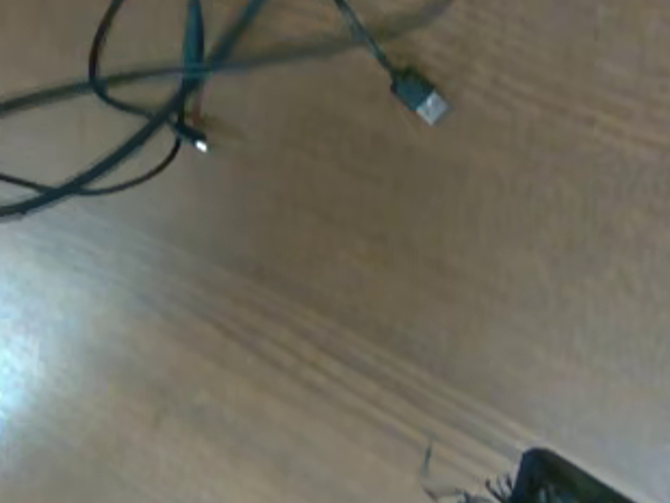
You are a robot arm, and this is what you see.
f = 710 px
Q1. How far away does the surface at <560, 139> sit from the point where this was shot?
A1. 339 mm

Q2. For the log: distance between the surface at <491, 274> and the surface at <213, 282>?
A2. 146 mm

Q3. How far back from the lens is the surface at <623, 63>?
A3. 331 mm

